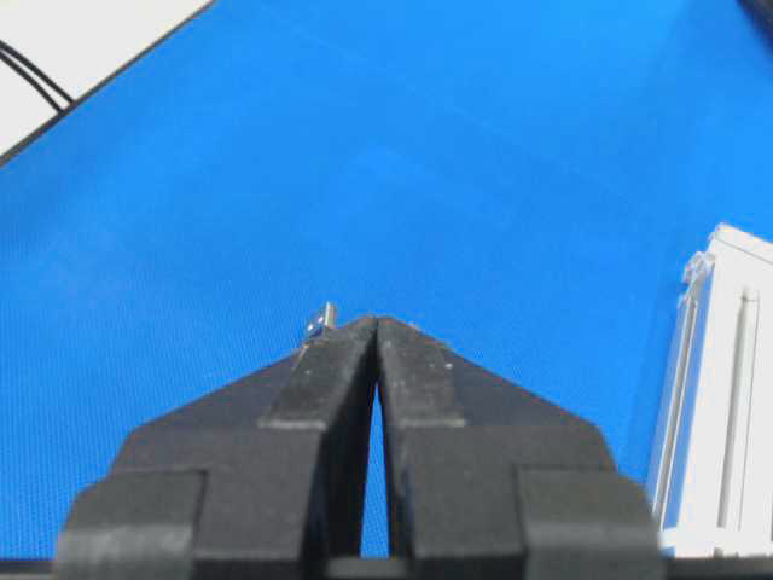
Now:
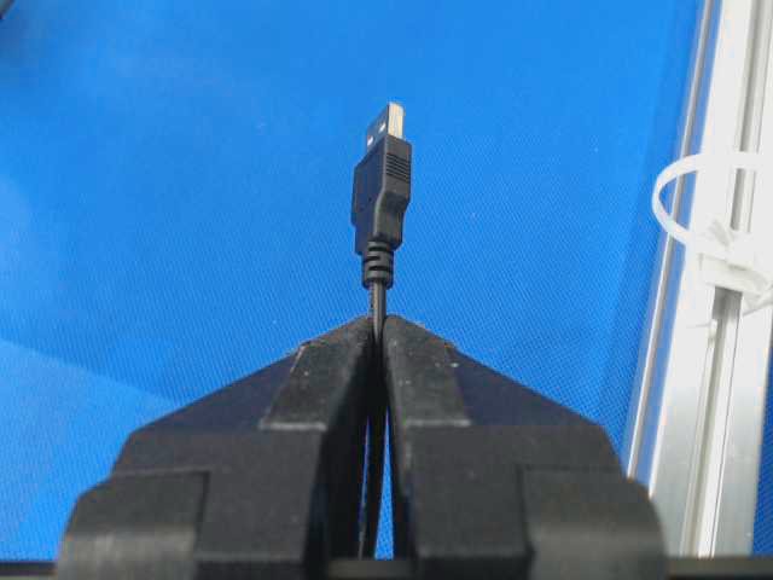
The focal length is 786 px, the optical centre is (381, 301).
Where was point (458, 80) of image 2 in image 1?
hidden
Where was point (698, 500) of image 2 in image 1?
out of view
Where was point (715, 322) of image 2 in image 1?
out of view
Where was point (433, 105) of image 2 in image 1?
hidden
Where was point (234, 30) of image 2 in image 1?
[194, 256]
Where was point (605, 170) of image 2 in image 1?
hidden
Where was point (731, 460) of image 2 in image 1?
out of view
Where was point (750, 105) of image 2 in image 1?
[732, 443]
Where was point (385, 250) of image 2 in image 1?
moved
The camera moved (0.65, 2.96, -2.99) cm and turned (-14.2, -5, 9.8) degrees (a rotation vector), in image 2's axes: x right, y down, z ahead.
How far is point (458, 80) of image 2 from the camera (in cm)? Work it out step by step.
In image 1: hidden, so can't triangulate
Depth by eye ≈ 29.6 cm
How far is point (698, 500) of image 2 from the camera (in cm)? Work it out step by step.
In image 1: out of view, so can't triangulate
Depth by eye ≈ 21.3 cm
